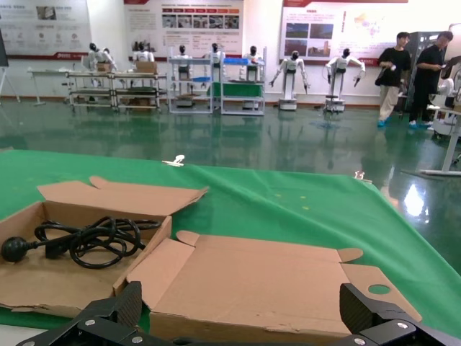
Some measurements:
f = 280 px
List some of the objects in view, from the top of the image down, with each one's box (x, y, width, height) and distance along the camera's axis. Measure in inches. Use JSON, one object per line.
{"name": "wall poster", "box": [124, 0, 119, 60], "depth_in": 221.1}
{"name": "wall poster", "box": [279, 0, 129, 66], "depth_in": 211.0}
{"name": "wall poster", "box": [0, 0, 91, 60], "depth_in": 216.5}
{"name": "white humanoid robot", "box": [204, 43, 22, 39], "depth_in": 199.8}
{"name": "white humanoid robot", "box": [174, 45, 19, 62], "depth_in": 205.4}
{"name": "white humanoid robot", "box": [240, 45, 24, 65], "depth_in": 201.5}
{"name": "white metal rack", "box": [220, 47, 47, 69], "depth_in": 210.2}
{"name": "white humanoid robot", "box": [323, 48, 42, 65], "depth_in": 206.8}
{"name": "white humanoid robot", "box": [269, 50, 41, 60], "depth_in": 204.3}
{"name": "white metal rack", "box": [166, 55, 48, 59], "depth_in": 211.7}
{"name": "brown cardboard box", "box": [135, 61, 22, 13], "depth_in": 197.2}
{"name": "brown cardboard box", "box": [97, 63, 14, 10], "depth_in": 207.7}
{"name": "white metal rack", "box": [66, 71, 51, 38], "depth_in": 216.6}
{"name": "white metal rack", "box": [112, 72, 54, 39], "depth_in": 200.7}
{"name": "brown cardboard box", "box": [0, 177, 206, 140], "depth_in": 15.1}
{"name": "black power cable", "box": [1, 216, 160, 53], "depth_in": 15.9}
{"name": "brown cardboard box", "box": [127, 231, 294, 114], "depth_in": 13.7}

